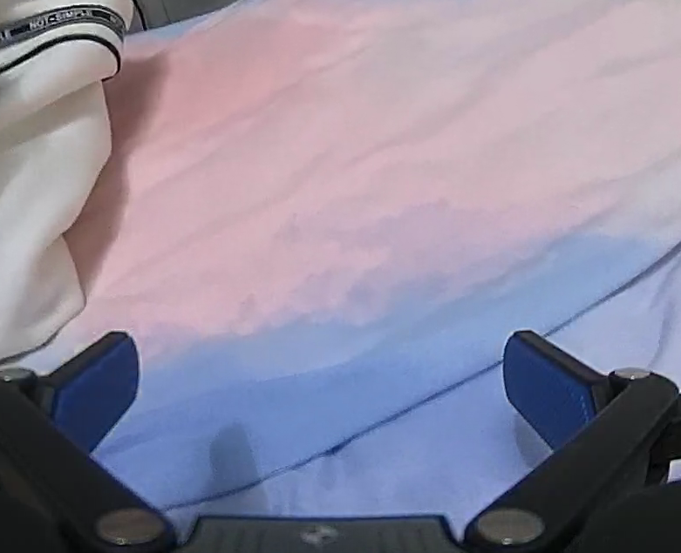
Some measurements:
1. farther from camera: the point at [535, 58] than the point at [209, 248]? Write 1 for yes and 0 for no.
1
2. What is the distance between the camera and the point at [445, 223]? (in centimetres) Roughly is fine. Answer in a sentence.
Along the camera's viewing axis, the point at [445, 223] is 30 centimeters out.
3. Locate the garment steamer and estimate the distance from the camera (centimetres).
This photo doesn't show any garment steamer.
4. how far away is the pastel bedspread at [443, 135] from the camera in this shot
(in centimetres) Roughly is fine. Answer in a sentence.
The distance between the lens and the pastel bedspread at [443, 135] is 35 centimeters.
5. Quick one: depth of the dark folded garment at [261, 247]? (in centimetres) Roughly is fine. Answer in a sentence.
I can't see the dark folded garment here.
